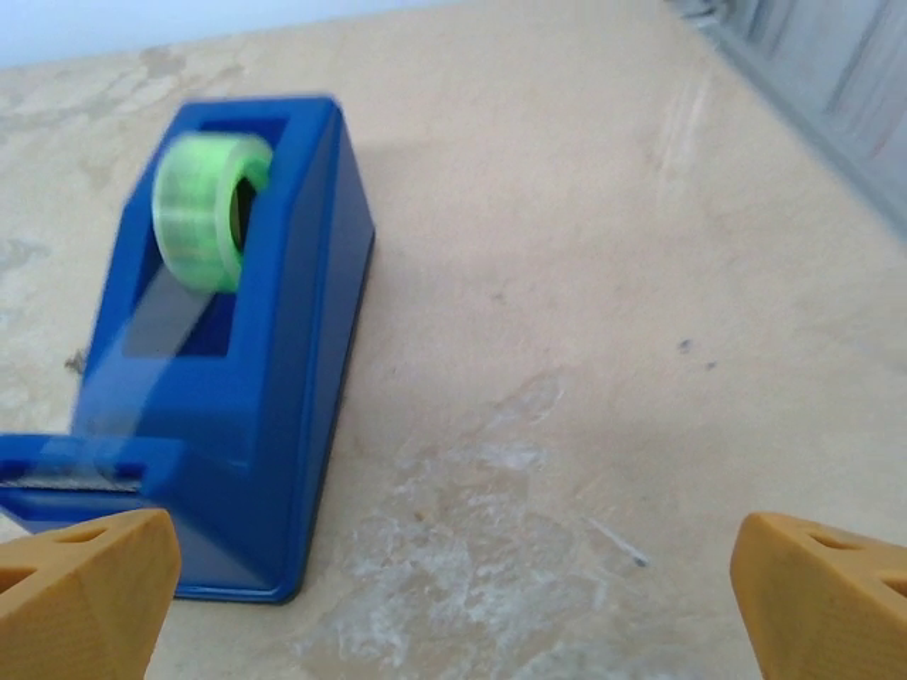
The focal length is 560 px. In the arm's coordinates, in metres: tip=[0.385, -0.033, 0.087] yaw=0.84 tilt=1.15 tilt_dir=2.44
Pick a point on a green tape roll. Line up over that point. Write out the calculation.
Green tape roll: at (210, 210)
Where the gripper would land: (470, 630)
Offset right in the image ≈ -0.063 m
Offset up in the image ≈ 0.083 m
Image right, in the arm's axes = (cos(yaw), sin(yaw)) = (cos(0.84), sin(0.84)) = (0.667, 0.745)
Image up, in the arm's axes = (-sin(yaw), cos(yaw)) = (-0.745, 0.667)
Move = offset right · image right + offset up · image up = -0.063 · (0.667, 0.745) + 0.083 · (-0.745, 0.667) = (-0.104, 0.008) m
New position = tip + move = (0.385, -0.033) + (-0.104, 0.008) = (0.281, -0.025) m
Length of the move = √((-0.104)² + 0.008²) = 0.104 m
Lined up to begin with (within 0.02 m)? 0.104 ≥ 0.02, so no
